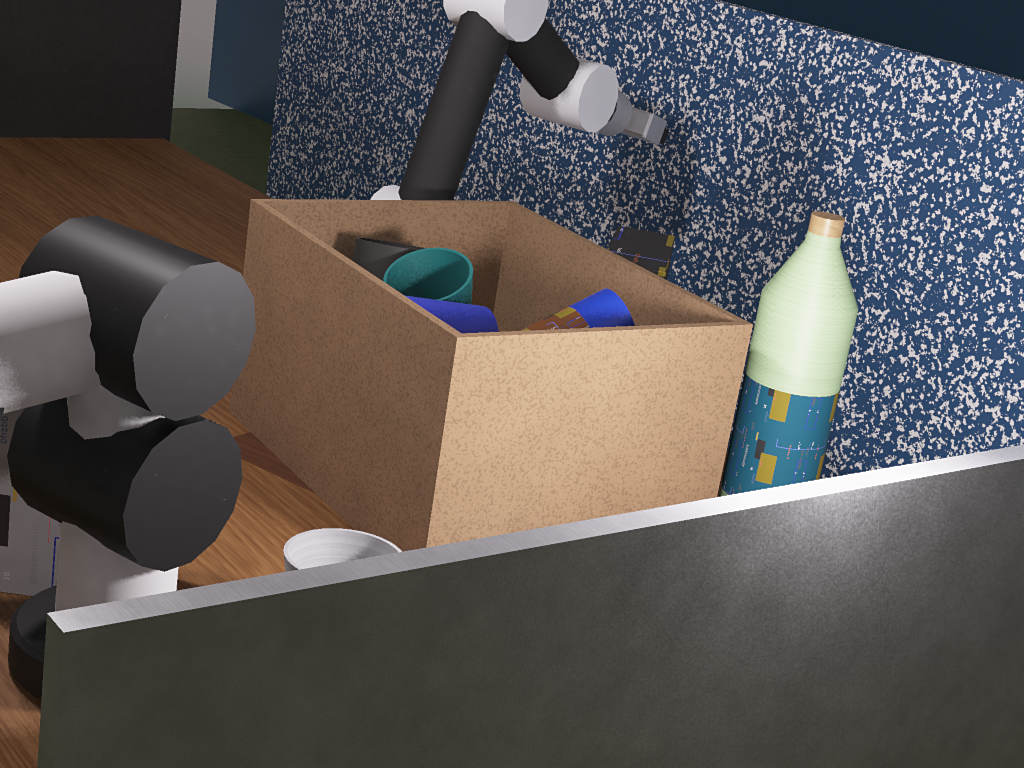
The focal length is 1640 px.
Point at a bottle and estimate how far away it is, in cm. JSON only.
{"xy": [794, 366], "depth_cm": 146.5}
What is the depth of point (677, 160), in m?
2.10
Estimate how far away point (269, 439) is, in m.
1.57
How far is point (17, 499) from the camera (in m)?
1.21
